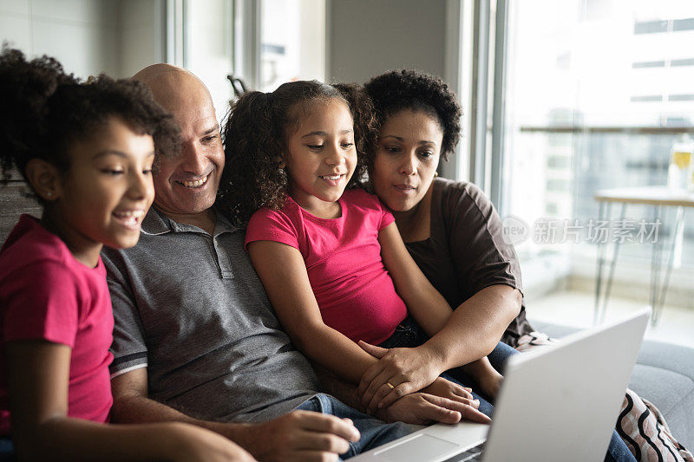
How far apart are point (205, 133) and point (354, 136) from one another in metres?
0.37

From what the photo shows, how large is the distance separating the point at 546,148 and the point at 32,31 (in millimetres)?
2982

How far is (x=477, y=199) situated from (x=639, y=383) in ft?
2.21

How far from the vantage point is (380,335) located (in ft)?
4.51

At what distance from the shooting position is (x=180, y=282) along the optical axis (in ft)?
3.82

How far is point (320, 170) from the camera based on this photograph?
53.8 inches

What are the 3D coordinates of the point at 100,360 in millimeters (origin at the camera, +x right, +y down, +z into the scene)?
(-379, 198, 951)

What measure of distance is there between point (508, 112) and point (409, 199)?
1.30m

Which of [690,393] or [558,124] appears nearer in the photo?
[690,393]

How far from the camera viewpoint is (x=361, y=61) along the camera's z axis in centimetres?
279

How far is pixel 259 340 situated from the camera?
120 cm

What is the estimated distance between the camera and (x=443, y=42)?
248 centimetres

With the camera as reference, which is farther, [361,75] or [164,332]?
[361,75]

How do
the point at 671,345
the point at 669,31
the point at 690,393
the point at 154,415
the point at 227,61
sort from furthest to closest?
the point at 227,61
the point at 669,31
the point at 671,345
the point at 690,393
the point at 154,415

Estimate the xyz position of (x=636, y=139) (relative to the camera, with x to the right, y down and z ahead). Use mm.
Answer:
(1519, -478, 3254)

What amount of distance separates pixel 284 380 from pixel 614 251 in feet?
9.60

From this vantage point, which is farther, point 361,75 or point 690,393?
point 361,75

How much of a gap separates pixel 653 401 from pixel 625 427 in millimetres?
321

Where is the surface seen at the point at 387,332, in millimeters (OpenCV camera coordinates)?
(90, 227, 1387)

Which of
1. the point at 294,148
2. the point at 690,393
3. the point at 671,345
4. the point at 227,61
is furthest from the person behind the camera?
the point at 227,61

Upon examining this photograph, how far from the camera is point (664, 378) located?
5.66 feet

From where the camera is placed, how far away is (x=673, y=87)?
113 inches

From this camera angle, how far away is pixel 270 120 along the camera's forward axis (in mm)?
1413
